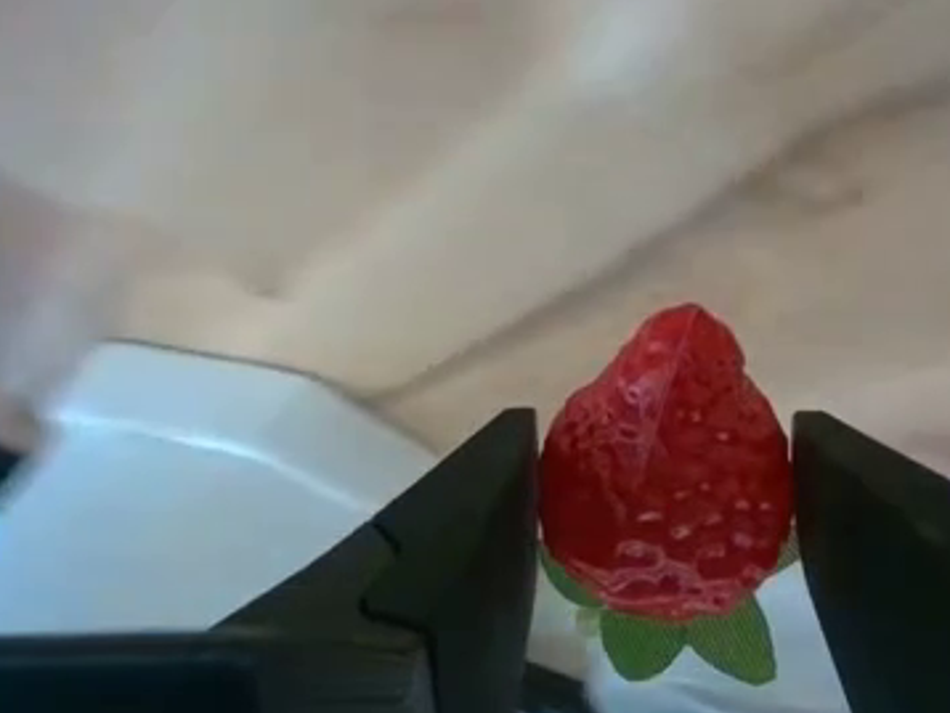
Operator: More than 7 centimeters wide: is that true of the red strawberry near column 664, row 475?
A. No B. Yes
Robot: A
